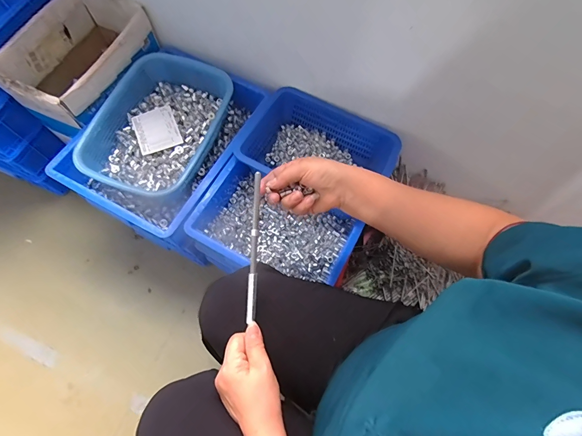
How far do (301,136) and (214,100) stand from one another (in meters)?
0.233

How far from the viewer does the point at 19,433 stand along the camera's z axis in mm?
756

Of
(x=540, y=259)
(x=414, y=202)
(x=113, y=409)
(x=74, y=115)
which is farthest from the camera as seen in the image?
(x=113, y=409)

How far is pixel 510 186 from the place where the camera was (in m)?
0.725

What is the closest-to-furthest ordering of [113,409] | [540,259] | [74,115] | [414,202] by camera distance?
[540,259], [414,202], [74,115], [113,409]

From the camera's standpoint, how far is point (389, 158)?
0.745 m

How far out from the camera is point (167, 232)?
618 millimetres

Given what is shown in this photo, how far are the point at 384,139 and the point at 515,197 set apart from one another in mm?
335

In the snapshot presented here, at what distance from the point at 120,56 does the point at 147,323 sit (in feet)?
2.147

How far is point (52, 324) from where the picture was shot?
0.832 meters

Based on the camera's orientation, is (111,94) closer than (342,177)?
No

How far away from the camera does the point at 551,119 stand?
21.61 inches

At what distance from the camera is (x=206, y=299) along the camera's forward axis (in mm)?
474

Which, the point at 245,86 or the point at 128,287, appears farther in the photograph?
the point at 128,287

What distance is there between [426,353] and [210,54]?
85.7 cm

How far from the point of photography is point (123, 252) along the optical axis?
2.996ft

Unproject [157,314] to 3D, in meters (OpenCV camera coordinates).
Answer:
(-0.359, 0.260, 0.866)

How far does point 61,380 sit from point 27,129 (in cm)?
62.2

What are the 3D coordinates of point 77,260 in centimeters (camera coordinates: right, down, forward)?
(-59.5, 11.8, 89.6)

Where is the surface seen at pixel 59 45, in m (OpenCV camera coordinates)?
(-0.553, -0.412, 0.768)

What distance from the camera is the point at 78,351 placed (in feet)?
2.669

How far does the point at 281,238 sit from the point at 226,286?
256 millimetres

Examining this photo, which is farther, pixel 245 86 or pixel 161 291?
pixel 161 291
